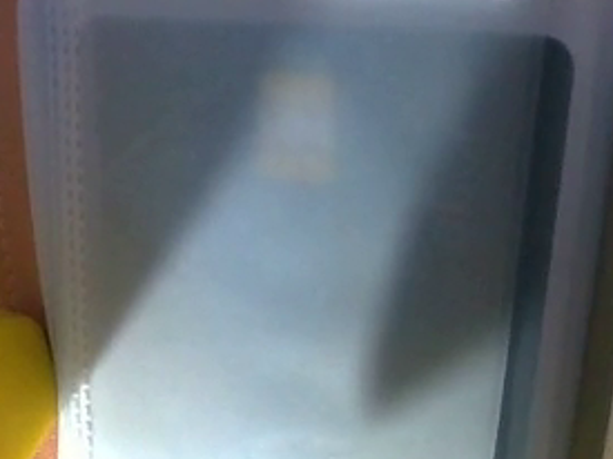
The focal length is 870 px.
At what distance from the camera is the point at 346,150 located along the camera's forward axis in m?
0.088

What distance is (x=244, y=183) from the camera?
0.094 meters

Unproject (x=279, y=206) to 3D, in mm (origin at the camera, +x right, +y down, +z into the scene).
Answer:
(-3, -2, 93)

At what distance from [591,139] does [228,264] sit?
0.133 ft

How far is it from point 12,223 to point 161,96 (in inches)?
1.54

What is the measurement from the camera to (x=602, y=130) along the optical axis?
83mm

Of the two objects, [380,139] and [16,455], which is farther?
[16,455]

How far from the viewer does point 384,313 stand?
90mm

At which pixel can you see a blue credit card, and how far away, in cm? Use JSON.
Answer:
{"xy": [313, 370], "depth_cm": 9.6}

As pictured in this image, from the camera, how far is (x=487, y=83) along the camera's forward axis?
0.081 metres

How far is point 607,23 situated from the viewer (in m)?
0.079

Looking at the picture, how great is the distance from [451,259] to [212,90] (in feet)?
0.102

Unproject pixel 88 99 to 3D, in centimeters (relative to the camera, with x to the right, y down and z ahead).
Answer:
(-2.6, -1.5, 10.2)

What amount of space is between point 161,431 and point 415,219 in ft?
0.149

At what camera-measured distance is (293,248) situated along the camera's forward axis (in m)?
0.093

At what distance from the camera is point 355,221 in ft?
0.293

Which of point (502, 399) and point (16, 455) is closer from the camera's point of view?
point (502, 399)
